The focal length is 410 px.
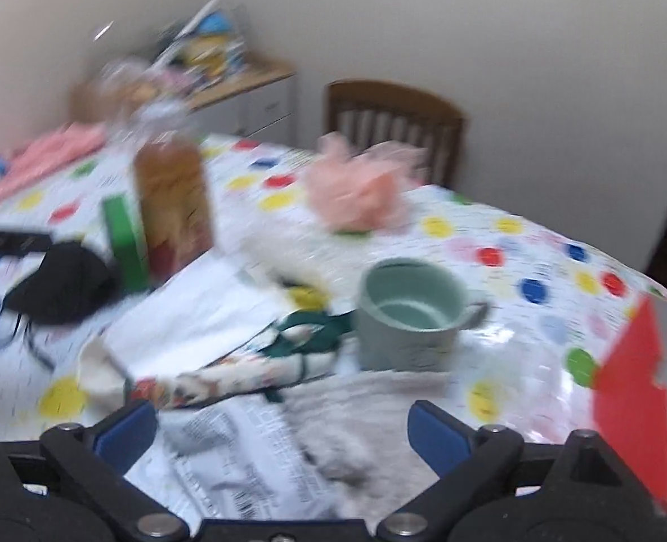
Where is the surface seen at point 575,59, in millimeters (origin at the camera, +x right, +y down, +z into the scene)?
(682, -591, 911)

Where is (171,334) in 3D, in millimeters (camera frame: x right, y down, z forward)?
(-127, 50, 312)

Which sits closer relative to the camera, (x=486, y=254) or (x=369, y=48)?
(x=486, y=254)

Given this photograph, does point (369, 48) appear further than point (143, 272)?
Yes

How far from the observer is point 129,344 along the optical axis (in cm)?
29.3

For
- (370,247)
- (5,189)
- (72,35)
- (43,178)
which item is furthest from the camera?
(72,35)

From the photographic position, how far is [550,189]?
114.6cm

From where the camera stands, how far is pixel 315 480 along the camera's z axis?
22.2cm

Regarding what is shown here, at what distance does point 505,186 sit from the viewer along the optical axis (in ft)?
3.948

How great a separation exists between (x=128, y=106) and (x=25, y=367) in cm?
65.2

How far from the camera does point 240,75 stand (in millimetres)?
1120

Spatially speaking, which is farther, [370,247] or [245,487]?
[370,247]

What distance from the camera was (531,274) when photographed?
1.542 ft

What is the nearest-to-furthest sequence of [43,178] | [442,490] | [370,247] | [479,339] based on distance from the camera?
1. [442,490]
2. [479,339]
3. [370,247]
4. [43,178]

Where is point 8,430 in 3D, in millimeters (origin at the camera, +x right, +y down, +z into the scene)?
(-255, 123, 241)

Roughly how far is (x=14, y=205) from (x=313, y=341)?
56.6 cm

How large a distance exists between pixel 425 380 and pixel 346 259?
0.599 ft

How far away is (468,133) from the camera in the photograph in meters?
1.165

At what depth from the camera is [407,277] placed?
34.6 cm

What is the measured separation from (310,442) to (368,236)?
12.03 inches

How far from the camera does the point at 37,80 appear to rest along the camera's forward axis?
74.6 cm

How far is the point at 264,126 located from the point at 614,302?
3.374 ft

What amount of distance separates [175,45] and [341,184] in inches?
29.77
